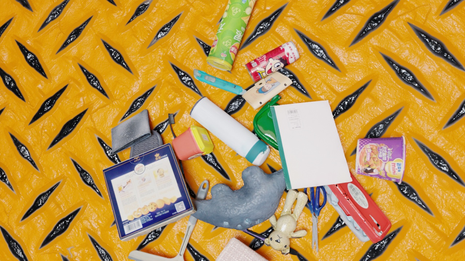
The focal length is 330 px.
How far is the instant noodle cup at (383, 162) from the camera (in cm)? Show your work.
Edge pixels: (355, 159), (405, 159)
Real size ≈ 11.5 cm
Size in pixels = 405 - 355 = 50 px
Distance = focal length * real size / size in pixels = 330 * 11.5 / 50 = 75.9 cm
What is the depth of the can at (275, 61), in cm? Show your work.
Edge pixels: (249, 74), (296, 48)
Real size ≈ 13.8 cm
Size in pixels = sqrt((296 - 249)^2 + (74 - 48)^2) = 54 px
Distance = focal length * real size / size in pixels = 330 * 13.8 / 54 = 84.3 cm
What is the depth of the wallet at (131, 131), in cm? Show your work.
Edge pixels: (146, 109), (113, 152)
Real size ≈ 14.8 cm
Size in pixels = sqrt((146 - 113)^2 + (152 - 109)^2) = 54 px
Distance = focal length * real size / size in pixels = 330 * 14.8 / 54 = 90.4 cm
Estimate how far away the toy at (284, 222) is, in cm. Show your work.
Edge pixels: (304, 192), (267, 245)
Real size ≈ 15.7 cm
Size in pixels = sqrt((304 - 267)^2 + (245 - 192)^2) = 65 px
Distance = focal length * real size / size in pixels = 330 * 15.7 / 65 = 79.7 cm
